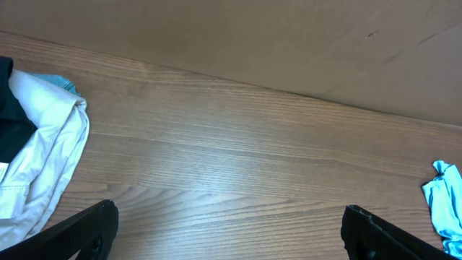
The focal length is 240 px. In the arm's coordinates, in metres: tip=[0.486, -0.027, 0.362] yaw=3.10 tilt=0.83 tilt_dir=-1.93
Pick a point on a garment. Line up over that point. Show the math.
Garment: at (18, 128)
Going straight down, the gripper lands at: (165, 207)
Error right in the picture ≈ -0.206 m
Error up in the picture ≈ 0.099 m
Picture right, in the arm's axes = (cos(yaw), sin(yaw)) = (cos(3.10), sin(3.10)) = (-0.999, 0.042)
Picture up, in the arm's axes = (-sin(yaw), cos(yaw)) = (-0.042, -0.999)
Move = error right × picture right + error up × picture up = -0.206 × (-0.999, 0.042) + 0.099 × (-0.042, -0.999) = (0.202, -0.108) m
Target = tip + move = (0.486, -0.027) + (0.202, -0.108) = (0.688, -0.135) m
Distance to move = √(0.202² + (-0.108)²) = 0.229 m
Lined up already (within 0.02 m)? 0.229 ≥ 0.02, so no
